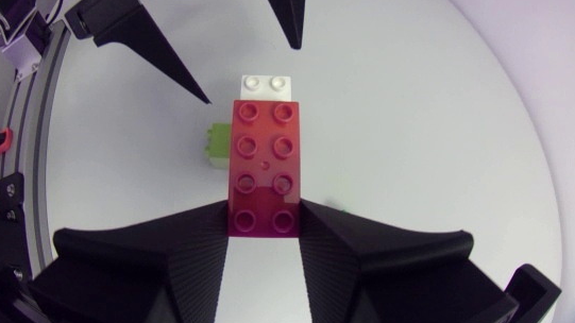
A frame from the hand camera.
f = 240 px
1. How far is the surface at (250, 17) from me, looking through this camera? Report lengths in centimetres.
28.6
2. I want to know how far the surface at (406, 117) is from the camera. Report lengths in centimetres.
26.3
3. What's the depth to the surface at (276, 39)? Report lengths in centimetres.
27.6
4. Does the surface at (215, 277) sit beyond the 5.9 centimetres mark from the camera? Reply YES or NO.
YES.
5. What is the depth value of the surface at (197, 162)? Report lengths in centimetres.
21.3
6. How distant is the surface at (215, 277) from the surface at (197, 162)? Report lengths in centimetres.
15.2
